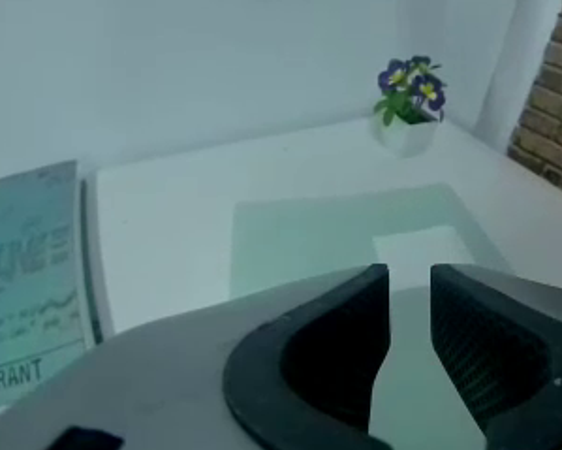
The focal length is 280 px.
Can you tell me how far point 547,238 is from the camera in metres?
0.278

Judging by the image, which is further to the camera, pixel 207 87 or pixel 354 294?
pixel 207 87

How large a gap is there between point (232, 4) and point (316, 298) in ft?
1.154

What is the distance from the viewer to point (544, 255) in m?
0.264

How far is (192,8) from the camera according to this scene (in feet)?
0.935

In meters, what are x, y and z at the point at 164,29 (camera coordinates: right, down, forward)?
(-0.152, -0.205, 0.292)

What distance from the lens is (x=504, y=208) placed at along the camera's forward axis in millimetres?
322

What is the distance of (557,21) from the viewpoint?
300 mm

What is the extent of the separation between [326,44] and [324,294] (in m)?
0.397

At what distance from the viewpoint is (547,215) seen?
0.301m

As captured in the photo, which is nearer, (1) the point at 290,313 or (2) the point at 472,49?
(1) the point at 290,313

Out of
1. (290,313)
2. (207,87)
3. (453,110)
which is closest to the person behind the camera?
(290,313)

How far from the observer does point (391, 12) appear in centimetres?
35.8

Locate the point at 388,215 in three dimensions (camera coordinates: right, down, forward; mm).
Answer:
(103, -6, 274)

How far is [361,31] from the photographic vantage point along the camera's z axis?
14.57 inches

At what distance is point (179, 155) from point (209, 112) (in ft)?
0.232

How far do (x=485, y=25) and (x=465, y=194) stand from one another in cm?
34.1

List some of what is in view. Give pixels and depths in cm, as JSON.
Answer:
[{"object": "small flowerpot", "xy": [408, 100], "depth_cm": 31.9}]
